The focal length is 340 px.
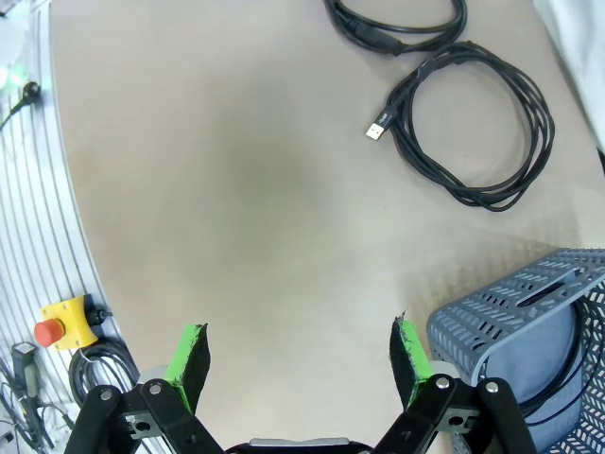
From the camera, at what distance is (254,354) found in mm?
316

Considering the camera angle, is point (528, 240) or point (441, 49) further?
point (528, 240)

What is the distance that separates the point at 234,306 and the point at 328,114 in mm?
200

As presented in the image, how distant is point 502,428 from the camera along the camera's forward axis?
0.215 feet

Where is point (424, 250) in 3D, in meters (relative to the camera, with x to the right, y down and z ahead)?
(0.116, 0.014, 0.309)

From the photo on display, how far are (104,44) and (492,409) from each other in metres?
0.45

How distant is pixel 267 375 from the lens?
31.7cm

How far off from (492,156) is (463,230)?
8.3cm

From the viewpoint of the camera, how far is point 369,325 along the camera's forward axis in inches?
12.32

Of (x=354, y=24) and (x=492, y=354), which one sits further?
(x=492, y=354)

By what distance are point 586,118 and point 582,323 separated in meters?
0.25

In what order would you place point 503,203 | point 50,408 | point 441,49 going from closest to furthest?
point 441,49, point 503,203, point 50,408

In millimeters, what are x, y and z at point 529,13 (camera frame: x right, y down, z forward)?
(286, -278, 293)

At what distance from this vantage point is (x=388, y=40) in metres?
0.27

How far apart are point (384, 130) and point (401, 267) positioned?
0.415 feet

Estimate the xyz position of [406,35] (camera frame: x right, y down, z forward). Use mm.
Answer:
(106, -205, 298)

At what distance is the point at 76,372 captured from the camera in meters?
0.45

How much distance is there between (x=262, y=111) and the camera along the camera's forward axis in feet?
1.00

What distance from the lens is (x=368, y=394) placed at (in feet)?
1.04

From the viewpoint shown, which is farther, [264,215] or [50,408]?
[50,408]

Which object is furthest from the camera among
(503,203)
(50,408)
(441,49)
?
(50,408)

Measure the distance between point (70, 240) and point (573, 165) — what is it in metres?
0.71

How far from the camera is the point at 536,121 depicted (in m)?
0.27
